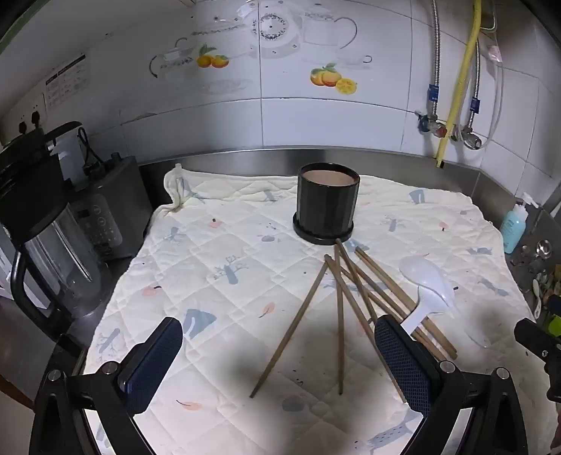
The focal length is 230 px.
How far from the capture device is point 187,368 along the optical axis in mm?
217

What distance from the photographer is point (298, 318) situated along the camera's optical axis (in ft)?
0.91

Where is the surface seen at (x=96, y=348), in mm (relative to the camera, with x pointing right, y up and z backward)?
(-258, -161, -214)

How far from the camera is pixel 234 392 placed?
0.652 feet

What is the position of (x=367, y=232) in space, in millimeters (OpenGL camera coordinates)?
(164, -8, -422)

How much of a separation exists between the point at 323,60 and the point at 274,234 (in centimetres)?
37.0

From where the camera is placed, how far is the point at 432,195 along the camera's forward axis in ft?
1.64

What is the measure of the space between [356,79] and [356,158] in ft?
0.59

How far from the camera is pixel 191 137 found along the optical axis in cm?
46.1

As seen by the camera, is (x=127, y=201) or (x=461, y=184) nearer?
(x=127, y=201)

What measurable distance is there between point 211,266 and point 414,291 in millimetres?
321

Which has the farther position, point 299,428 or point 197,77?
point 197,77

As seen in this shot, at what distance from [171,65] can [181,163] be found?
0.742 feet

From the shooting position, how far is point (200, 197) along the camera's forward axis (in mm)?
501

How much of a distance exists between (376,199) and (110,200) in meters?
0.54

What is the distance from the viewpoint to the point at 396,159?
0.49m

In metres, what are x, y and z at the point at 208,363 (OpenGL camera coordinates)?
(-0.083, -0.154, -0.225)

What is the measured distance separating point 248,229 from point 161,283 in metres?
0.18

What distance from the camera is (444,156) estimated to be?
0.50 m

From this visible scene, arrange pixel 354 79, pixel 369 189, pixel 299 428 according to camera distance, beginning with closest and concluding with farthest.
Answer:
pixel 299 428 → pixel 354 79 → pixel 369 189

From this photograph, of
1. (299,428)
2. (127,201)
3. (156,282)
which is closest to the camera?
(299,428)

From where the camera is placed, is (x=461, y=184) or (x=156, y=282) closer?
(x=156, y=282)

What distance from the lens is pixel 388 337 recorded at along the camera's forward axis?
0.09 metres
